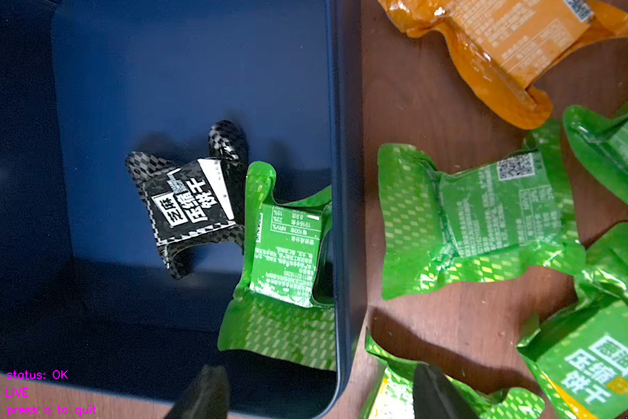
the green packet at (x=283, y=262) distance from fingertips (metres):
0.072
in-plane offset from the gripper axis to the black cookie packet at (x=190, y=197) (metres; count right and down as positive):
(-0.067, -0.011)
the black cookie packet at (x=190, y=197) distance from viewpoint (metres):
0.168
